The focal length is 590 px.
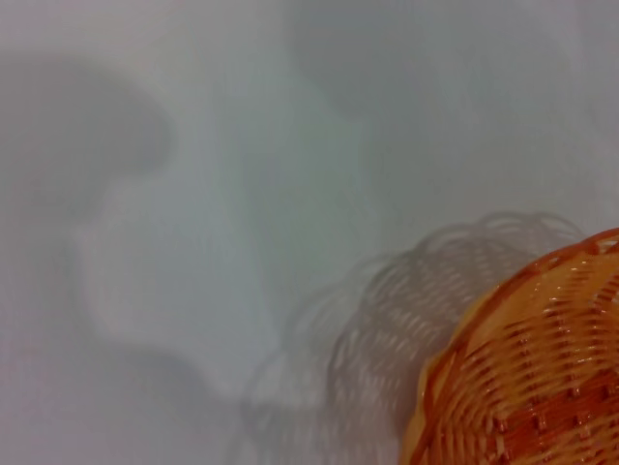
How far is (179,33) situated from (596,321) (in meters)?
0.201

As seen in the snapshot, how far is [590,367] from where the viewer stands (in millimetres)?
244

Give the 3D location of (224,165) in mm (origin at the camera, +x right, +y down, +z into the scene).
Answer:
(-28, -25, 209)

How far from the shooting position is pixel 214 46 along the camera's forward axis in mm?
213

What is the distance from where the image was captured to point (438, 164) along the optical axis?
0.250 metres

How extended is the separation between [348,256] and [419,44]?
3.85 inches

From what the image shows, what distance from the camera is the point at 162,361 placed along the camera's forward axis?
0.193 m

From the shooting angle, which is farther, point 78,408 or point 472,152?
point 472,152

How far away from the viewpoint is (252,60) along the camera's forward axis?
8.60 inches

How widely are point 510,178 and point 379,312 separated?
9.1 centimetres

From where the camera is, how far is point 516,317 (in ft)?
0.748

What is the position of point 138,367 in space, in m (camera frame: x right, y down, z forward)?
(-0.052, 0.042, 0.189)

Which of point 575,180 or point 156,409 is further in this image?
point 575,180

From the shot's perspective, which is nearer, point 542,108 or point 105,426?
point 105,426

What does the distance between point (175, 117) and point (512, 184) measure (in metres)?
0.152

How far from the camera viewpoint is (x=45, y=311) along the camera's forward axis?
18.0 centimetres

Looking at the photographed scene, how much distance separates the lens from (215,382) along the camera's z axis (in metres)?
0.199
